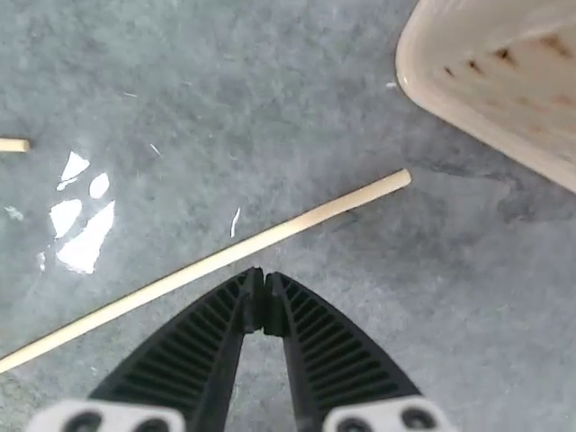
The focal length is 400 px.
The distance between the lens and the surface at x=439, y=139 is 15.4cm.
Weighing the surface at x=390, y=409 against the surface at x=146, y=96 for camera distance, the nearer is the surface at x=390, y=409.
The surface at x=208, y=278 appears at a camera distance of 16.7cm.
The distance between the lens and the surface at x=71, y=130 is 15.3cm.
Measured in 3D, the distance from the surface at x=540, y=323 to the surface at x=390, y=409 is 12.6cm.
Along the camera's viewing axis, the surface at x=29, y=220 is 16.0cm out.
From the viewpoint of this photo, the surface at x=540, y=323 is 17.0cm away.
